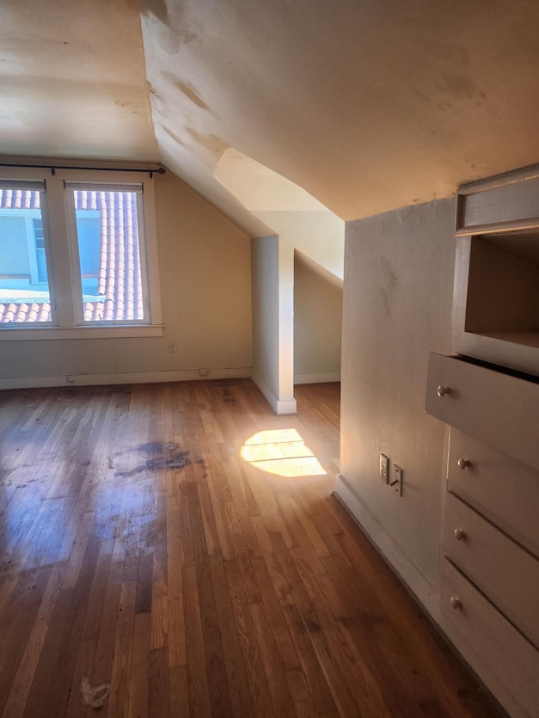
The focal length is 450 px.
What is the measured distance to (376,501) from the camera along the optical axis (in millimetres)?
1954

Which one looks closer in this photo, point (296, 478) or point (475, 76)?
point (475, 76)

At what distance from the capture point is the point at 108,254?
4.39 metres

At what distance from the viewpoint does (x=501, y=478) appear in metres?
1.18

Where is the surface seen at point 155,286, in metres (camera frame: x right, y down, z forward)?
(-1.15, -0.72, 4.49)

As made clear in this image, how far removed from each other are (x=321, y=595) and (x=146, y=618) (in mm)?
638

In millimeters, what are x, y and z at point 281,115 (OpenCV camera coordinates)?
(42, -838, 1545)

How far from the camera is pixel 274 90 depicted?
140cm

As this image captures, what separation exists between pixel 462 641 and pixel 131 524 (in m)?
1.47

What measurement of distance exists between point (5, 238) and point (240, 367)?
100 inches

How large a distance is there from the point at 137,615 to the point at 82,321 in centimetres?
344

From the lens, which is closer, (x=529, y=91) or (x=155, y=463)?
(x=529, y=91)

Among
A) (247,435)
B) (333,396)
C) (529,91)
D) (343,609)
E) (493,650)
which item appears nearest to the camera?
(529,91)

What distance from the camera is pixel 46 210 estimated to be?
4159 millimetres

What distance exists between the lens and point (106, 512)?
88.4 inches

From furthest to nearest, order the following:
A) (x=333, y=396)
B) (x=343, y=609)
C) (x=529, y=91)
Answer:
1. (x=333, y=396)
2. (x=343, y=609)
3. (x=529, y=91)

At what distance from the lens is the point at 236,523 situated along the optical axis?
2.14 metres

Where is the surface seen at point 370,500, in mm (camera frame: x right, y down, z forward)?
(457, 641, 2026)

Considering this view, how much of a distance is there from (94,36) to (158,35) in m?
0.33

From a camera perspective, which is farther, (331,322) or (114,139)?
(331,322)

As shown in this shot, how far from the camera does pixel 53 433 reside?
10.8 ft

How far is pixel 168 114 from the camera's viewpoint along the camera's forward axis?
2531mm

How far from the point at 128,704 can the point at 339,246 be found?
2.95 meters
